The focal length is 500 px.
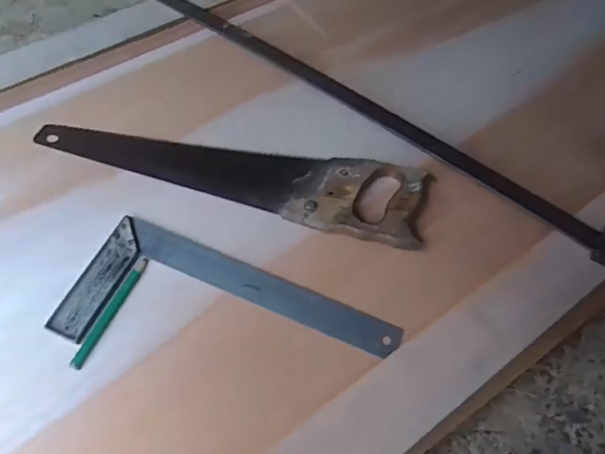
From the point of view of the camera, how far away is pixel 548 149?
655 mm

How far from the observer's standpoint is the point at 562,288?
56.7cm

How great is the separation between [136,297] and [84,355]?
7.7 centimetres

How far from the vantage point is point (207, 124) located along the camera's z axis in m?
0.689

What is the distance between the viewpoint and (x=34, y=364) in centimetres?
52.7

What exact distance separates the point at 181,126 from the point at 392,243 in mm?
332

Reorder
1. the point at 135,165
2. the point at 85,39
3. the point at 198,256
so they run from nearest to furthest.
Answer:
the point at 198,256
the point at 135,165
the point at 85,39

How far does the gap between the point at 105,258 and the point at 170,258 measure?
0.238 ft

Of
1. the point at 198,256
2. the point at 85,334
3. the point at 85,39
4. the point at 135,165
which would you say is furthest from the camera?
the point at 85,39

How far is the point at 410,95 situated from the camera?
32.73 inches

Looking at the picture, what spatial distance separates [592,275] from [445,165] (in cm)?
20.7

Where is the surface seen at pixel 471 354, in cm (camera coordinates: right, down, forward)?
(17.5, 13.2, 52.2)

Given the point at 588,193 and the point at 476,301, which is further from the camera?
the point at 588,193

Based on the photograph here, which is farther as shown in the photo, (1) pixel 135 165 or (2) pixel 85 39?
(2) pixel 85 39

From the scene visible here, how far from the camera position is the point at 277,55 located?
704 mm

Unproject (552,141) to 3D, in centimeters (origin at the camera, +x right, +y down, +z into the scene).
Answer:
(32.8, -11.2, 65.4)

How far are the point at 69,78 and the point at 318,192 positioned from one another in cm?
39.5

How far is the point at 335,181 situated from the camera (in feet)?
2.072

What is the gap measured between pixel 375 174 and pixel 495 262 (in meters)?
0.182

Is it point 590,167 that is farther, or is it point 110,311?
point 590,167

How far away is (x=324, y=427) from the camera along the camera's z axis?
483 millimetres

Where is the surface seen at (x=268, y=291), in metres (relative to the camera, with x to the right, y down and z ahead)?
(-0.039, 0.074, 0.579)

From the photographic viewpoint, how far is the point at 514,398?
58.9 cm
